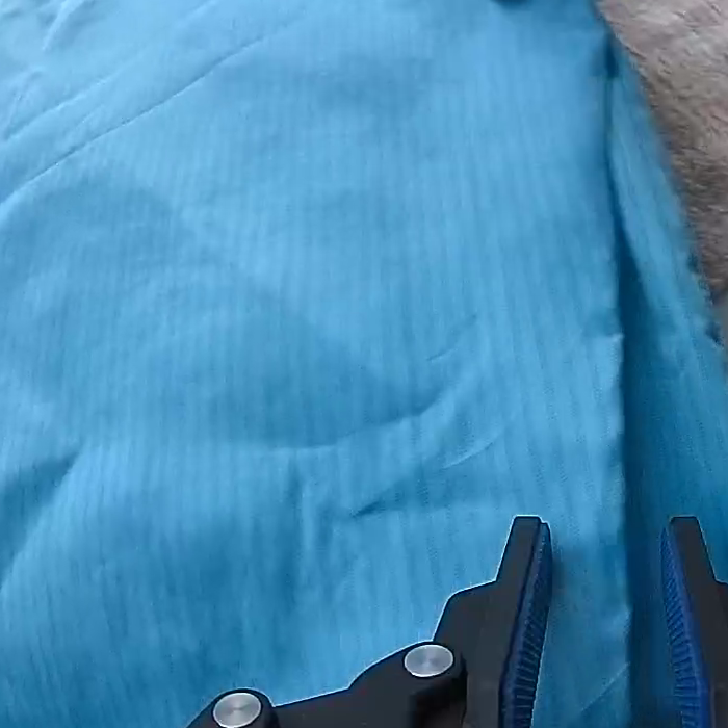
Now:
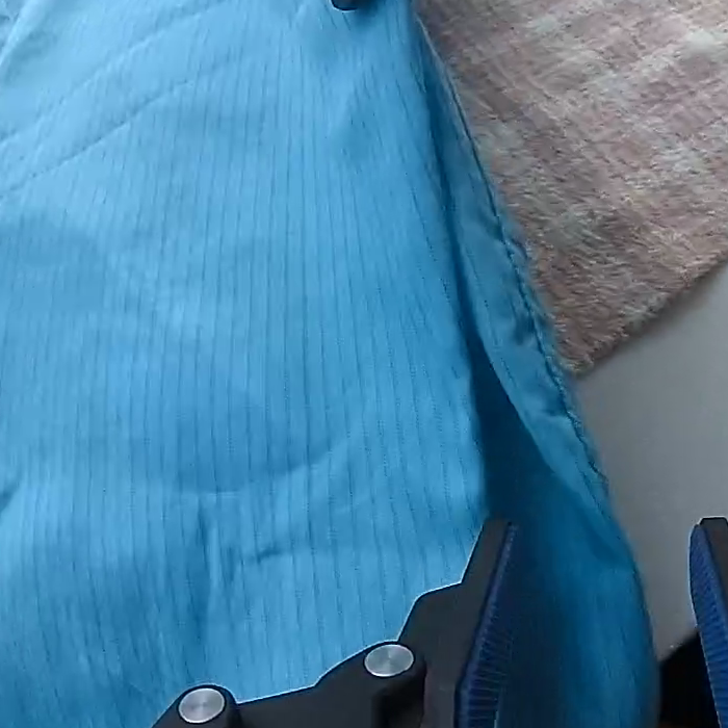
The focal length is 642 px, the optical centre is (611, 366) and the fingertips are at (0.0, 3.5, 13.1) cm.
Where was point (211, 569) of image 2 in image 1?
[304, 529]
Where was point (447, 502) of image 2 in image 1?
[581, 447]
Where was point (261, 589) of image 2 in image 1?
[363, 547]
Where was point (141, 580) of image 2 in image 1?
[223, 545]
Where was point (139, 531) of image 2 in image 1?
[221, 493]
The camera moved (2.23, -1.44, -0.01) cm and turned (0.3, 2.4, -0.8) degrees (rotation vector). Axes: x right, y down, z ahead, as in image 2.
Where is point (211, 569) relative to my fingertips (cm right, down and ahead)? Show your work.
Match in image 1: (304, 529)
Lens distortion: too large to triangulate
Depth by eye ≈ 12.8 cm
Right of the camera ≈ -9.7 cm
Down from the camera ≈ 4.9 cm
Offset = (right, down, depth) - fingertips = (-9.7, 4.9, 12.8) - (0.0, 3.5, 13.1) = (-9.7, 1.4, -0.3) cm
Between the fingers? no
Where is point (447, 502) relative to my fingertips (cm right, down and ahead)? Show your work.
Match in image 1: (581, 447)
Lens distortion: small
Corrected for the turn = (581, 447) rotated by (-0.3, -2.4, 0.8) degrees = (553, 450)
Disparity in x = 553 - 447 = 106 px
Pixels from centre = 553 - 611 = -58 px
Depth = (focal length · move right - pixels from centre · move ahead) / disparity = (642 · 2.23 - (-58) · (-0.01)) / 106 = (1431.66 - 0.58) / 106 = 1431.08 / 106 = 13.5 cm
Right of the camera ≈ -3.6 cm
Down from the camera ≈ 3.0 cm
Offset = (right, down, depth) - fingertips = (-3.6, 3.0, 13.5) - (0.0, 3.5, 13.1) = (-3.6, -0.5, 0.4) cm
Between the fingers? maybe
